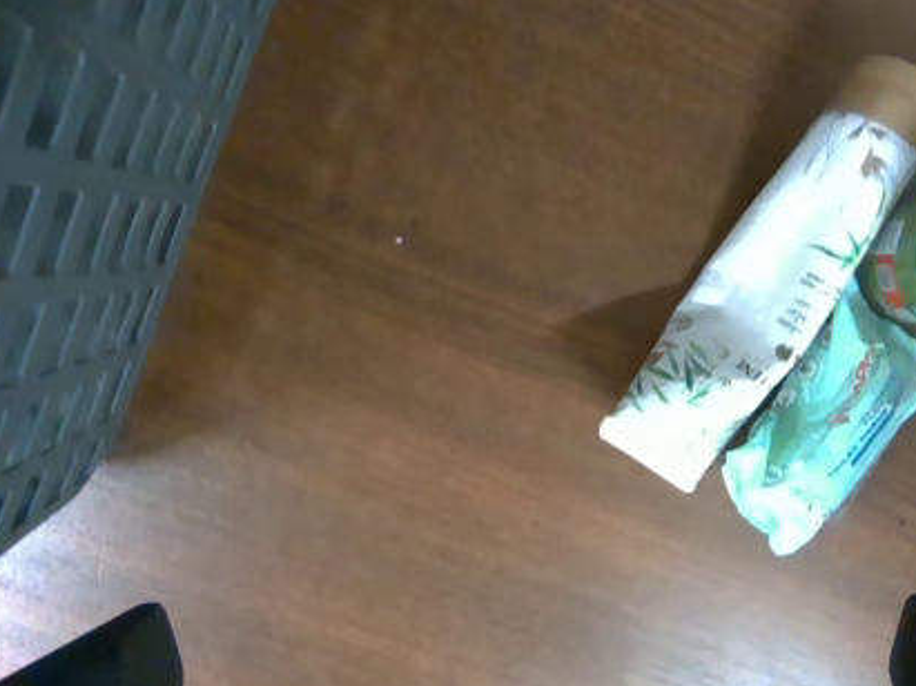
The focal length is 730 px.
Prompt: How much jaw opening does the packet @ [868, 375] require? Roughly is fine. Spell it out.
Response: Fifty-six millimetres

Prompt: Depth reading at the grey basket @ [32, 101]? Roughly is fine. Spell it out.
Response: One hundred seventy-eight millimetres

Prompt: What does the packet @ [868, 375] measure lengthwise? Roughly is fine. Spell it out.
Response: One hundred eighteen millimetres

